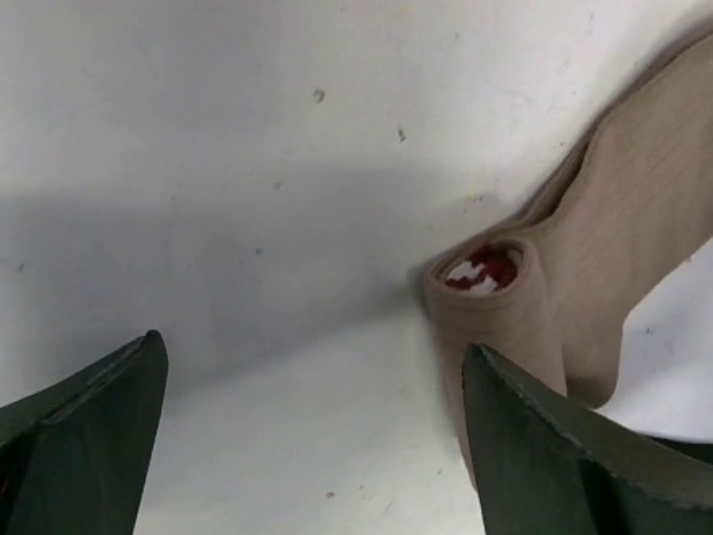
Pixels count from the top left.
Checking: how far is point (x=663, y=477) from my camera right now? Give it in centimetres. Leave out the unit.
7.5

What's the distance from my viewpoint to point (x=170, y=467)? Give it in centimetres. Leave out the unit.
17.1

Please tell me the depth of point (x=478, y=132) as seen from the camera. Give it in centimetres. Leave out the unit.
17.8

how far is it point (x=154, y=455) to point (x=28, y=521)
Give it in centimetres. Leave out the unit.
8.8

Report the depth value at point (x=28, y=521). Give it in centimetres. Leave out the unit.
8.2

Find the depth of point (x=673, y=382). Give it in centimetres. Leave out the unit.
28.5

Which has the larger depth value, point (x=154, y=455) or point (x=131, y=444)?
point (x=154, y=455)

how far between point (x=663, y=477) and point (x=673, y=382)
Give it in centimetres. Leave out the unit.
23.6

